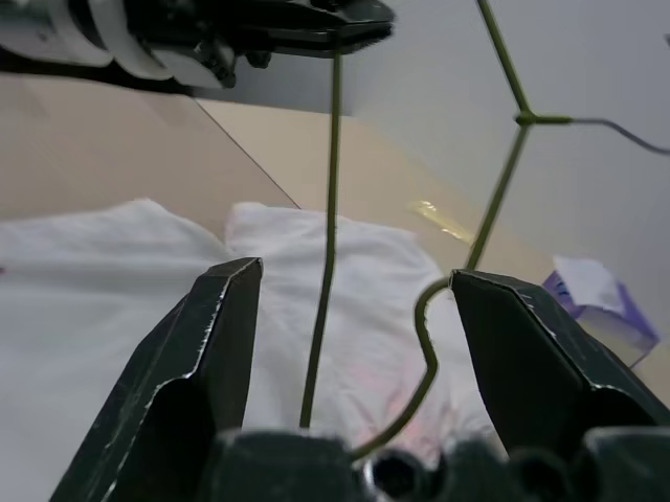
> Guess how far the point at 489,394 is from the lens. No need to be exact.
0.08m
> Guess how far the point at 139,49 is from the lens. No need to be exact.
0.19m
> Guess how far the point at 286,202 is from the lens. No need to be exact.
0.53m
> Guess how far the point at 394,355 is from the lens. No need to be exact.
0.35m
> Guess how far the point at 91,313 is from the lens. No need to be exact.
0.29m
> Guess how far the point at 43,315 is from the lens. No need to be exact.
0.27m
